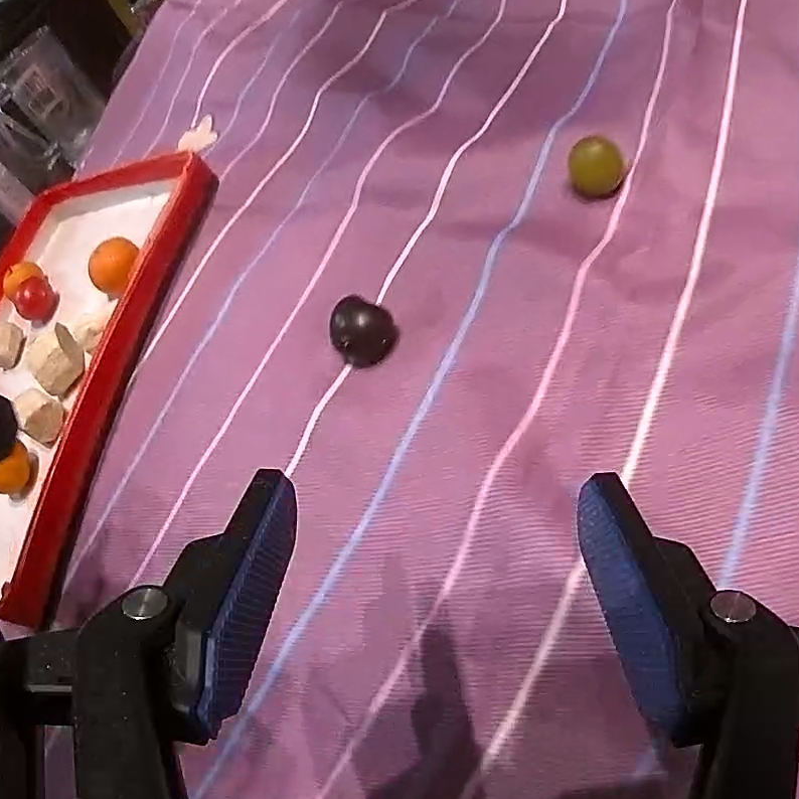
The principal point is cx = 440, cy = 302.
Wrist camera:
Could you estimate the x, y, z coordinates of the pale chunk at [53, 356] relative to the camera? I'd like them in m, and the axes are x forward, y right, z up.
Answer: (0.306, -0.216, -0.020)
